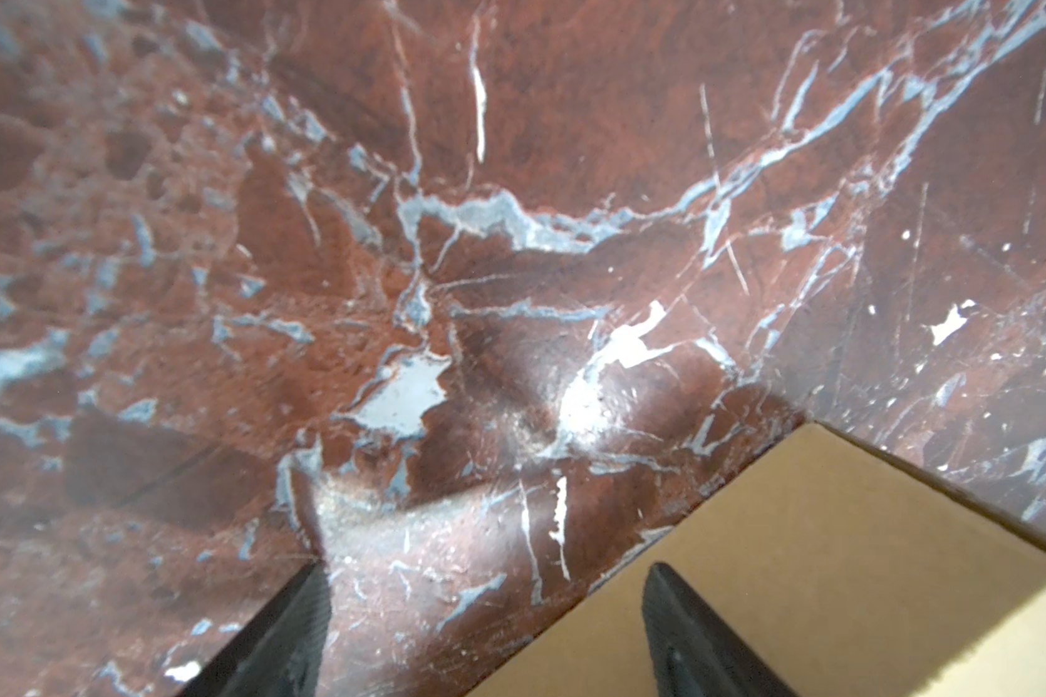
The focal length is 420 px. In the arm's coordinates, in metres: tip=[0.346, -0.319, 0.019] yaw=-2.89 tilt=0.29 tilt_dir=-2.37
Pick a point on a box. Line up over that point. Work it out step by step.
Box: pixel (961, 614)
Going straight down, the gripper lands at: (470, 552)
Gap right in the picture ≈ 0.080 m
Gap up in the picture ≈ 0.011 m (measured in the arm's xy plane; from this camera angle, the point appears below the landing spot)
Picture right, in the arm's axes = (cos(yaw), sin(yaw)) = (cos(-2.89), sin(-2.89)) = (-0.969, -0.249)
Picture up, in the arm's axes = (-sin(yaw), cos(yaw)) = (0.249, -0.969)
Move = gap right * picture right + gap up * picture up = 0.080 * (-0.969, -0.249) + 0.011 * (0.249, -0.969) = (-0.075, -0.031) m
Goal = tip + move = (0.346, -0.319) + (-0.075, -0.031) = (0.271, -0.350) m
Distance to move = sqrt((-0.075)^2 + (-0.031)^2) = 0.081 m
Lined up before the move (within 0.02 m)? 0.081 >= 0.02, so no
